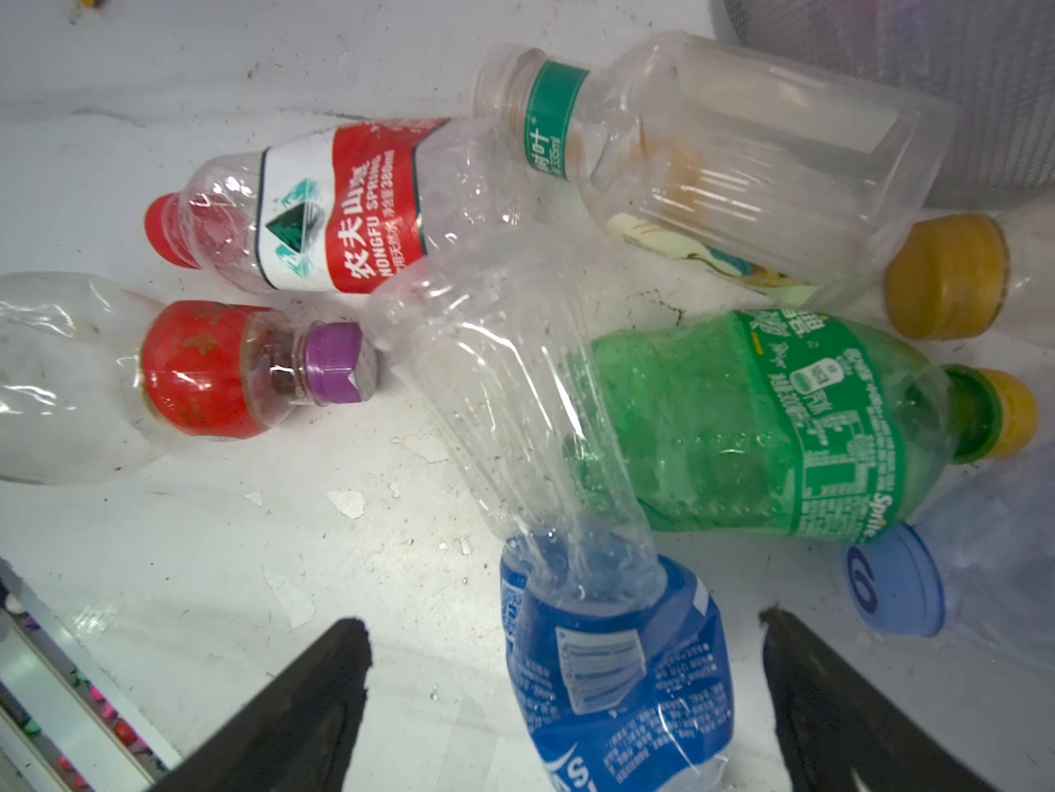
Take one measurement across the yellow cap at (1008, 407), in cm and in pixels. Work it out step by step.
True span ≈ 2.5 cm
Edge pixels: (1005, 373), (1013, 454)
Apparent span = √((1013 - 1005)² + (454 - 373)²) = 81 px
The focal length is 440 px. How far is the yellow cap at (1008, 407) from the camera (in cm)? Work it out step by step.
Depth = focal length × true span / apparent span = 440 × 2.5 / 81 = 13.6 cm
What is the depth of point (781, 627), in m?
0.086
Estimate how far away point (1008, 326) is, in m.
0.152
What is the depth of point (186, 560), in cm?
20.5
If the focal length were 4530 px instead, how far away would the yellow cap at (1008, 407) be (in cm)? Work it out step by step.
Depth = focal length × true span / apparent span = 4530 × 2.5 / 81 = 139.8 cm
